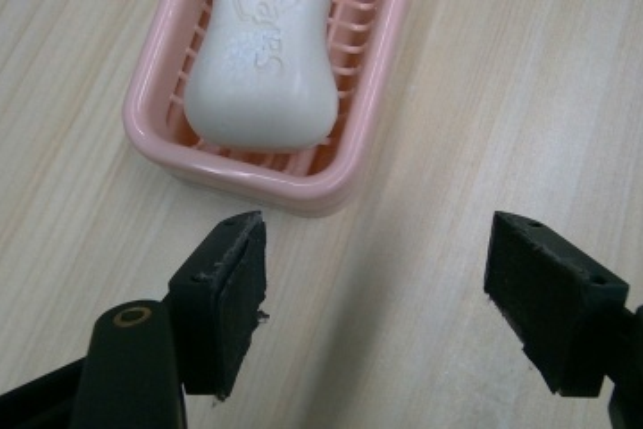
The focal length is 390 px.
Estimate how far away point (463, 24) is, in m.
0.171
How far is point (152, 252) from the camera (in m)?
0.157
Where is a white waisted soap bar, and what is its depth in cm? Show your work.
Pixel: (259, 90)
Endpoints: (190, 75), (331, 75)
Apparent span = 331 - 190 = 141 px
Real span ≈ 4.4 cm
Distance = focal length * real span / apparent span = 390 * 4.4 / 141 = 12.2 cm
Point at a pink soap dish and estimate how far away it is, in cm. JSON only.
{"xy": [302, 181], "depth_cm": 12.9}
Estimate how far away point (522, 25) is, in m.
0.171
